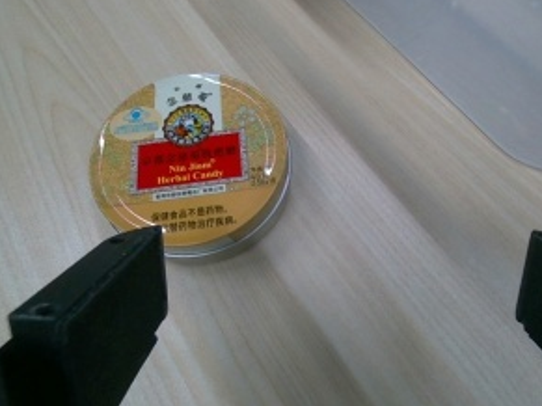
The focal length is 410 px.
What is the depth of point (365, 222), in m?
0.154
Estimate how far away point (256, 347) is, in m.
0.139
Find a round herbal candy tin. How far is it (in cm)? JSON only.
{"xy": [190, 162], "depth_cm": 13.9}
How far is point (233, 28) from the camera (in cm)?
19.3
